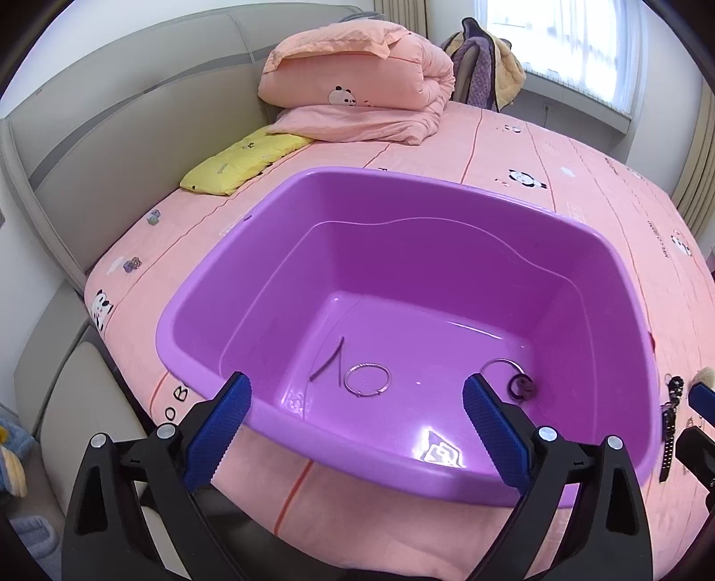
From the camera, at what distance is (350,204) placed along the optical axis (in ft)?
0.971

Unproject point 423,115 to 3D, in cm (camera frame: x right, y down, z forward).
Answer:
(22.4, -62.4, 76.4)

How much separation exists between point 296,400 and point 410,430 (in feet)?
0.448

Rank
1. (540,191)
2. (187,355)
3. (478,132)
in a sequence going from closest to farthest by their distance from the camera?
(187,355)
(540,191)
(478,132)

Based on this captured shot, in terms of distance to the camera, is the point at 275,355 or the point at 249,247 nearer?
the point at 249,247

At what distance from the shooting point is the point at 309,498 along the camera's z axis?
23.2 centimetres

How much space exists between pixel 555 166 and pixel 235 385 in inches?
42.65

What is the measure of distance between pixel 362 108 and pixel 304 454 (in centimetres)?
93.6

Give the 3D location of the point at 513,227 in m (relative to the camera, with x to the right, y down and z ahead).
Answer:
(0.159, -0.073, 0.242)

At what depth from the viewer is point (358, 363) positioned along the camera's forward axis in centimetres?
33.4

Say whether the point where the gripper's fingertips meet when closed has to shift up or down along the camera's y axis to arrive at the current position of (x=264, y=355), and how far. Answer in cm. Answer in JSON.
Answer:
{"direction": "down", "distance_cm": 2.4}

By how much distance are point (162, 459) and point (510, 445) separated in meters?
0.103

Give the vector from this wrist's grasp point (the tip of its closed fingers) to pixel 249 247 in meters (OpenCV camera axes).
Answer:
(-0.095, -0.080, 0.094)

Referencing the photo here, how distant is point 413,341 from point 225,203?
1.857 feet

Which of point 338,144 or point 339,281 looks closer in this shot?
point 339,281

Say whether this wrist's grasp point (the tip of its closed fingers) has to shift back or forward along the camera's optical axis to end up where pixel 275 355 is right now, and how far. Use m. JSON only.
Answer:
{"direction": "forward", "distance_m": 0.161}

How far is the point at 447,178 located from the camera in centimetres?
61.2

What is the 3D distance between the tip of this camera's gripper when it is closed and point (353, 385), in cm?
19.7

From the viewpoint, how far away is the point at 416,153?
0.715 m

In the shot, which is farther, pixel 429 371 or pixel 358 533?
pixel 429 371

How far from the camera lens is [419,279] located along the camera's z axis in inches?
13.32

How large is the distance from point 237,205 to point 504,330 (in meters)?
0.619

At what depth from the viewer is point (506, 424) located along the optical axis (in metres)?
0.074

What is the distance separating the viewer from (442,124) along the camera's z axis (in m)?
0.909

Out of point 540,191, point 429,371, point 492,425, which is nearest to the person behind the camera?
point 492,425

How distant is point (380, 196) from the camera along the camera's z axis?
0.278 metres

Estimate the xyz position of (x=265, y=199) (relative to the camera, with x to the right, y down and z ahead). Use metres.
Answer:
(-0.090, -0.096, 0.242)
